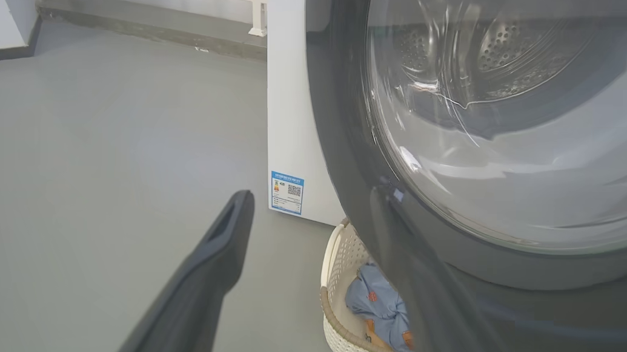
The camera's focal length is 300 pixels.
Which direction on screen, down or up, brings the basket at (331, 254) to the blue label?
up

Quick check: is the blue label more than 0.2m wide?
no

